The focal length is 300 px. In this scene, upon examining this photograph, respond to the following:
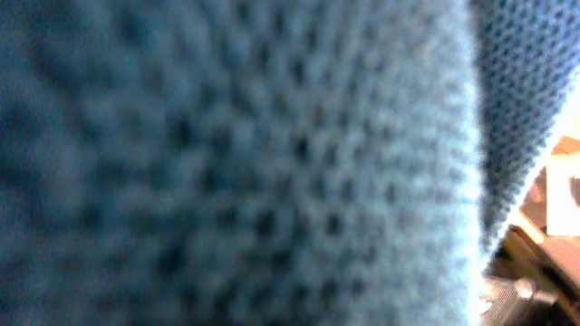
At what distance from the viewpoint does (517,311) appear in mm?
135
